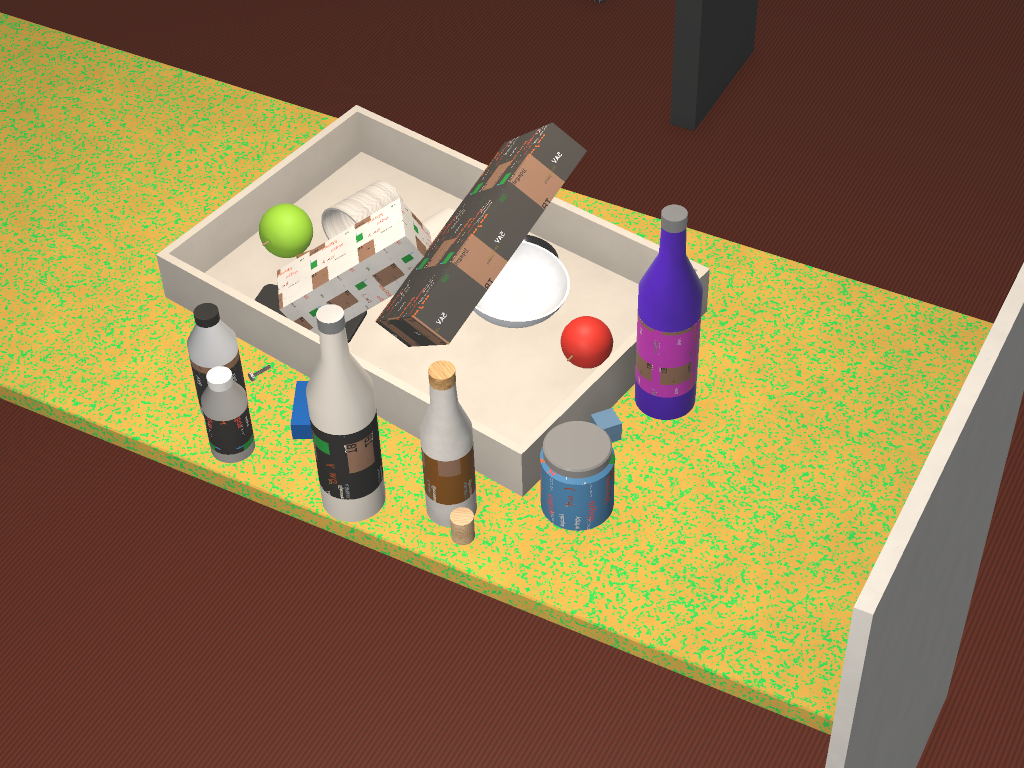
extra depth of the spot at pixel 85,480 over the block at 608,423 (m) ... 1.08
closer: the spot at pixel 687,51 or the spot at pixel 866,496 ... spot at pixel 866,496
nearer to lens (the spot at pixel 309,185 / the bottle at 446,448) ... bottle at 446,448
the cylinder at 462,526 depth from viewpoint (m) ... 2.09
camera range to the spot at pixel 464,501 (m) ... 2.11
farthest of the spot at pixel 852,235 and the spot at pixel 614,245 ... spot at pixel 852,235
dist the cylinder at 462,526 to the spot at pixel 85,480 (m) ... 1.40
